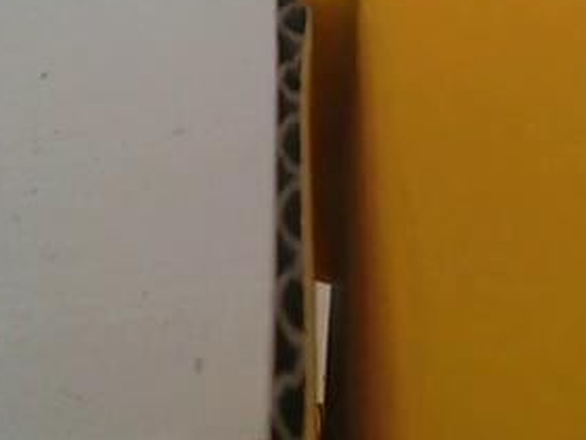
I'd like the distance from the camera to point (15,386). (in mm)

151 millimetres

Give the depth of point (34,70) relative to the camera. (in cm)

16.4 centimetres

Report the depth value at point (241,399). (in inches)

6.4 inches

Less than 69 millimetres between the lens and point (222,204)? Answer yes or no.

No

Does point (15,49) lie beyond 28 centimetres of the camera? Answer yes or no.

No

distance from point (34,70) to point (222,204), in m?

0.047 metres

